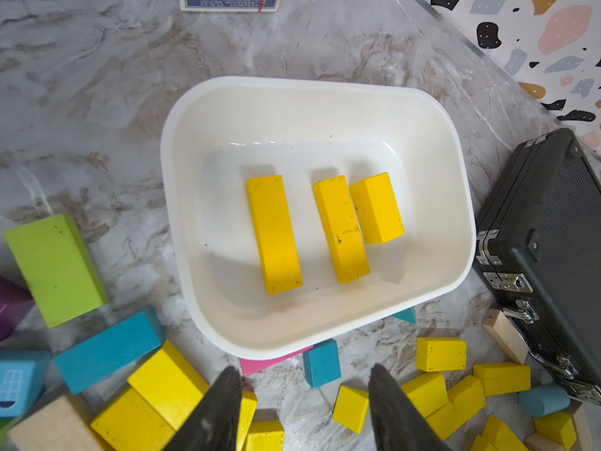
> Estimate, in the real 3D scene, the distance from pixel [314, 388] to pixel [92, 183]. Round it.
About 0.23m
> I want to know how far pixel [340, 345] is from pixel [170, 405]. Round it.
About 0.14m
> distance camera pixel [170, 405]
Round it.
About 0.16m
> In this picture, how far from the camera is pixel [361, 415]? Round it.
About 0.21m
> Tell me the distance from the viewpoint to pixel [537, 337]. Round it.
About 0.30m
> What is the depth separation between pixel [92, 183] and pixel [314, 388], the farther of the two? Round it.
About 0.04m
